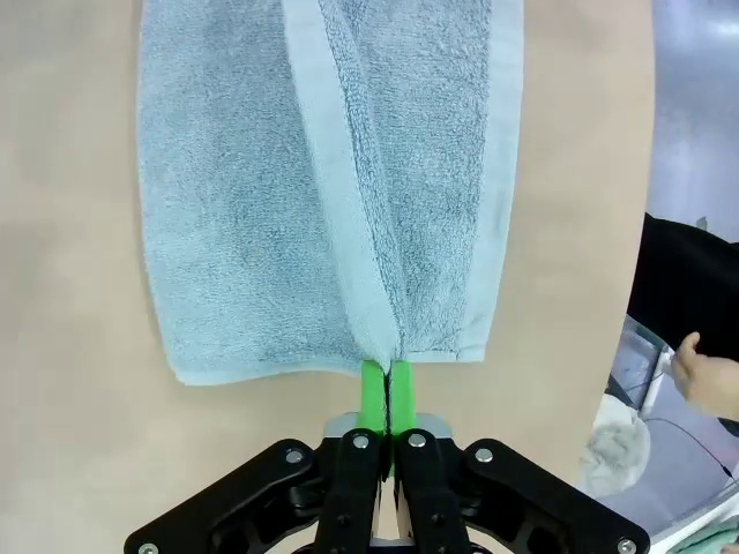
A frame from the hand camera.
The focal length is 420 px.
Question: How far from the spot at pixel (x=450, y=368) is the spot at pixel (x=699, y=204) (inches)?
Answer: Around 65.9 inches

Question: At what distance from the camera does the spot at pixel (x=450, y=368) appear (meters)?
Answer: Around 0.239 meters

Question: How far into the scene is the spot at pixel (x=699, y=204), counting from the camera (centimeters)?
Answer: Around 127.9 centimeters

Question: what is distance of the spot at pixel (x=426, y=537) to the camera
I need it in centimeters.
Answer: Around 7.4 centimeters

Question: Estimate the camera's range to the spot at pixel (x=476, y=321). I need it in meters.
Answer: Around 0.225 meters

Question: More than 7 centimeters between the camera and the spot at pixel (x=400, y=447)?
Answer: Yes

